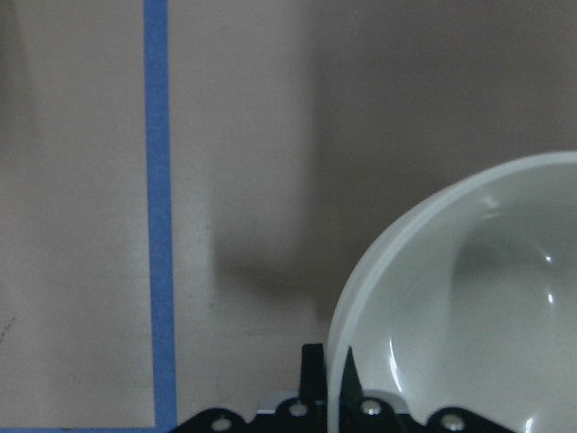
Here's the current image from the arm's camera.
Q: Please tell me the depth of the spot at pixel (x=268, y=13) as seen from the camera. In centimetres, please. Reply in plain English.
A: The camera sees the spot at pixel (x=268, y=13) at a depth of 18.3 cm.
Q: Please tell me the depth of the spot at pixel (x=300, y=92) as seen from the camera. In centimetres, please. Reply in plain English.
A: The camera sees the spot at pixel (x=300, y=92) at a depth of 18.7 cm.
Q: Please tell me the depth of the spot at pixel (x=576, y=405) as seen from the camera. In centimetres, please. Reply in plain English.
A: The camera sees the spot at pixel (x=576, y=405) at a depth of 18.7 cm.
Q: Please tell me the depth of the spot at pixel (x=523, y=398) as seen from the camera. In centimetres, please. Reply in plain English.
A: The camera sees the spot at pixel (x=523, y=398) at a depth of 20.0 cm.
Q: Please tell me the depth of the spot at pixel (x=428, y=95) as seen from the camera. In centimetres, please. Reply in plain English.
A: The camera sees the spot at pixel (x=428, y=95) at a depth of 19.0 cm.
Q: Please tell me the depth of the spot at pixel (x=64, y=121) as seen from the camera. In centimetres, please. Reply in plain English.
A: The camera sees the spot at pixel (x=64, y=121) at a depth of 18.4 cm.
